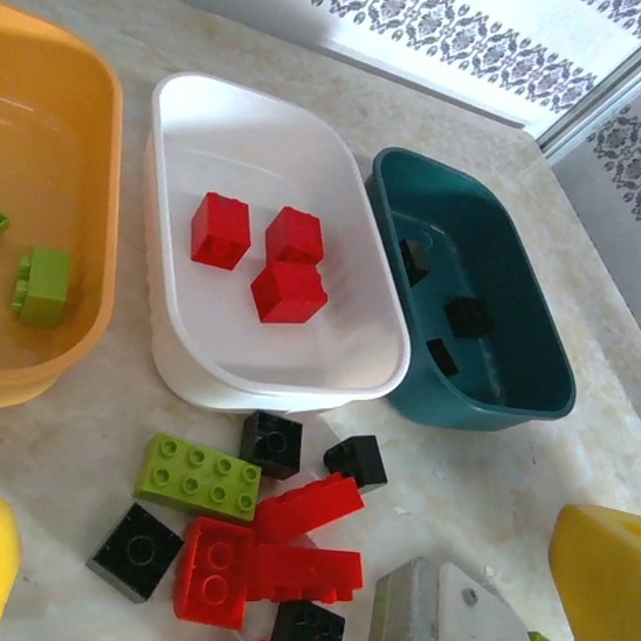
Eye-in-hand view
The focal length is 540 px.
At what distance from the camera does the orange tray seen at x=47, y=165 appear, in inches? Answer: 13.8 inches.
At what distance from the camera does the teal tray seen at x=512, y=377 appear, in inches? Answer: 18.3 inches.
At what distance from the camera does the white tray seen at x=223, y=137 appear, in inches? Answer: 16.6 inches.
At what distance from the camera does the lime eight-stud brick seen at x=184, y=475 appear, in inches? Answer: 11.1 inches.
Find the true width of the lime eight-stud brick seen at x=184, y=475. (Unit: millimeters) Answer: 32 millimeters.
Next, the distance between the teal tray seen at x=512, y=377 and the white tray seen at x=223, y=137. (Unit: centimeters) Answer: 31.5 centimeters.
